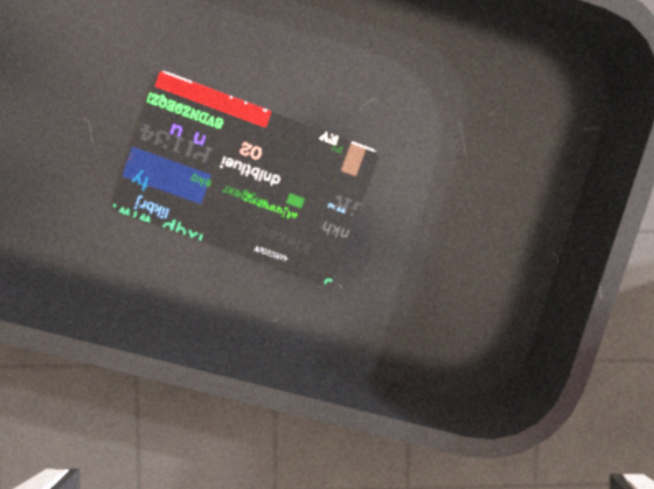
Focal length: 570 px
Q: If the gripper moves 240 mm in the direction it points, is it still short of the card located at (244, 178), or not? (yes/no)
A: No.
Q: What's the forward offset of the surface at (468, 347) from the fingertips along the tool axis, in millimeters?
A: 110
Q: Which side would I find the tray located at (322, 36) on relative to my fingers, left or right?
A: left
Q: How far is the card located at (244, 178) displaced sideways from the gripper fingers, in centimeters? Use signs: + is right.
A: -4.0
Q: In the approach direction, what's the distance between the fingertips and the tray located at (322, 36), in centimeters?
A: 9.9
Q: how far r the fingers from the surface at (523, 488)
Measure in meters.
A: 0.153
